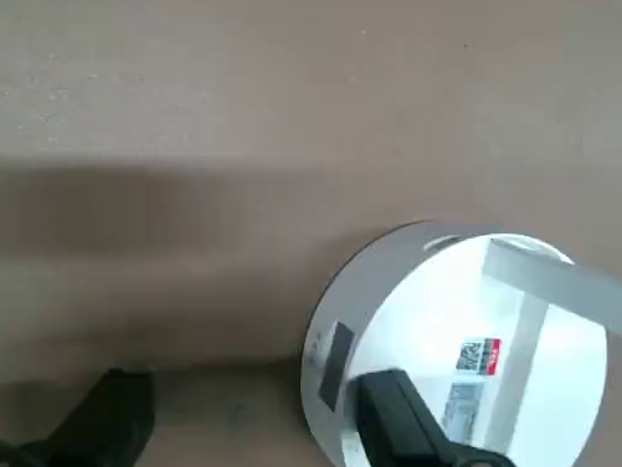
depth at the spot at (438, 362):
167 mm.
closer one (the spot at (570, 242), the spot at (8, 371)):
The spot at (8, 371).
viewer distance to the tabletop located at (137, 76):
152 mm.
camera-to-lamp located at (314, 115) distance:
Lamp not visible.
